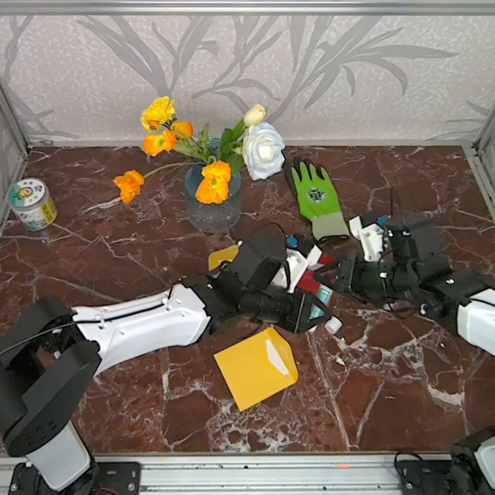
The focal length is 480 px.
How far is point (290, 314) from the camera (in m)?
0.731
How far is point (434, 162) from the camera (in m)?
1.204
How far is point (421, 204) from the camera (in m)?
1.122
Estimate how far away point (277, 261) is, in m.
0.665
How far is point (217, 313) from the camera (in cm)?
61.7
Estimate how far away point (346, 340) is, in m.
0.909
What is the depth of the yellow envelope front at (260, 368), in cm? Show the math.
Opposite edges: (246, 339), (274, 396)
Real size: about 11.0 cm
Apparent size = sqrt((274 - 246)^2 + (396 - 339)^2) = 64 px
Distance from the camera = focal length * real size / apparent size = 480 * 11.0 / 64 = 82.5 cm
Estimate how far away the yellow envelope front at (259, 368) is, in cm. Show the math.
Opposite edges: (226, 384), (292, 351)
Real size: about 13.2 cm
Apparent size = sqrt((292 - 226)^2 + (384 - 351)^2) = 74 px
Distance from the camera = focal length * real size / apparent size = 480 * 13.2 / 74 = 85.6 cm
